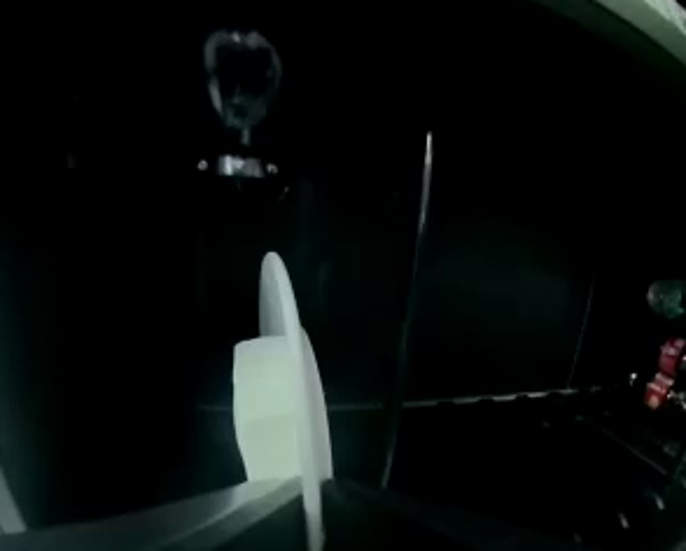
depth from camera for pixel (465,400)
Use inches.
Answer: 19.3 inches
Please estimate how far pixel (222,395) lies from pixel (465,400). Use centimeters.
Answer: 34.8 centimeters
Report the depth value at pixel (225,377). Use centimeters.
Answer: 42.2 centimeters
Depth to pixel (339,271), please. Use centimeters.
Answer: 41.6 centimeters
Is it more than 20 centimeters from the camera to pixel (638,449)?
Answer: yes
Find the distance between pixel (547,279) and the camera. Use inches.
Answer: 18.3 inches
